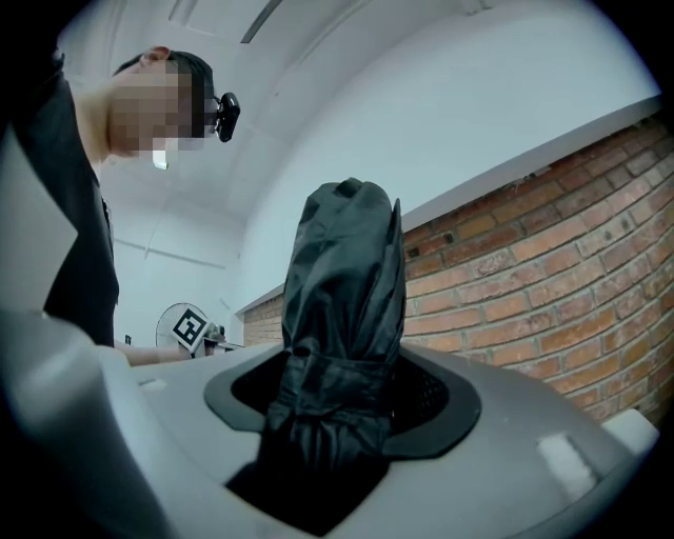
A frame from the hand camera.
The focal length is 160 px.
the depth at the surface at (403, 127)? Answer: ~43.3 centimetres
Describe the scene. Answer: A folded, dark fabric item stands upright in front of the camera, above a smooth grey surface. A person in dark clothing with a device on their head is at the left, their face pixelated. A brick wall runs along the right under a pale upper wall, and a black-and-white square marker is visible in the background.
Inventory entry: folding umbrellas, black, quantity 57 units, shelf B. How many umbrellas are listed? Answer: 57 units
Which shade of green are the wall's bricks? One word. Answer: Orange-brown
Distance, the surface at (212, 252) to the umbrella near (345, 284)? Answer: ~287.8 centimetres
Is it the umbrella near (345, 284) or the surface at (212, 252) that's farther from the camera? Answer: The surface at (212, 252)
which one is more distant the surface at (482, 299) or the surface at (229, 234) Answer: The surface at (229, 234)
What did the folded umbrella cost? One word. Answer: Unknown
